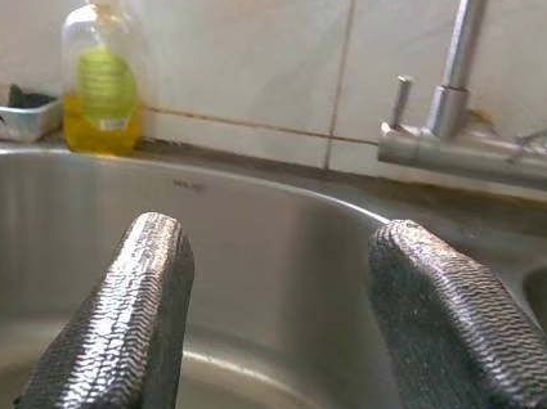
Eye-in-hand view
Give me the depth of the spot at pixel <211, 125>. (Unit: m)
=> 0.506
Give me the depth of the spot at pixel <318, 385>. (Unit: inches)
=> 18.0
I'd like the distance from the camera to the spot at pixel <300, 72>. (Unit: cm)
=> 47.7
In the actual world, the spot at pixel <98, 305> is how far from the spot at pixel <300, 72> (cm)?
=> 43.5
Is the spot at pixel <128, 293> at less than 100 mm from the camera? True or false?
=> true
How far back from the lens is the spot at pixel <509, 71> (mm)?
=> 449
